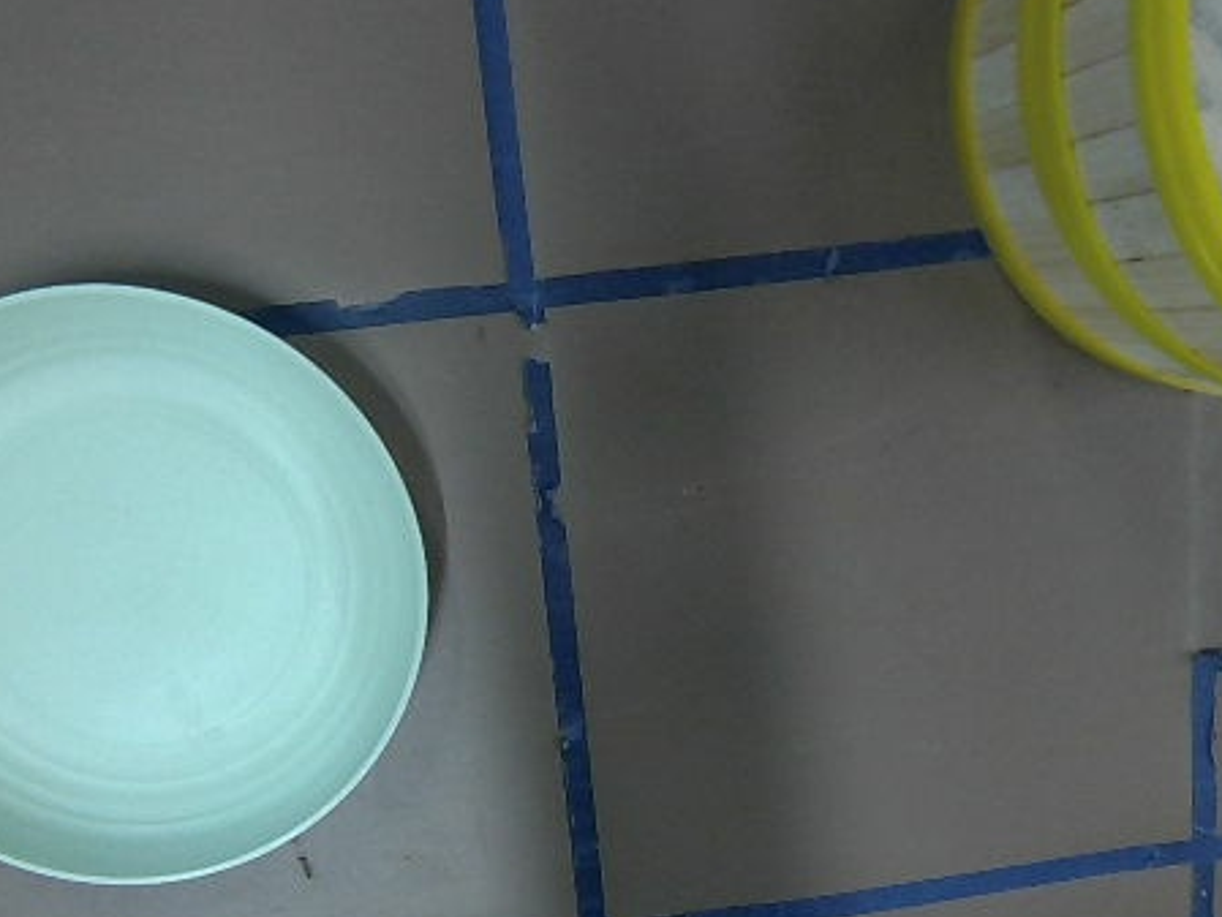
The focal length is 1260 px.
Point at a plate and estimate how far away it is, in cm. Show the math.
Location: (112, 583)
Opposite edges: (112, 284), (112, 882)
Span in the image = 882 - 284 = 598 px
True span ≈ 20.6 cm
Distance from the camera = focal length * true span / span in the image = 1260 * 20.6 / 598 = 43.4 cm
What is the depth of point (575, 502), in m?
0.45
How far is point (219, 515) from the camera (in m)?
0.43
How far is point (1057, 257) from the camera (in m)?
0.39
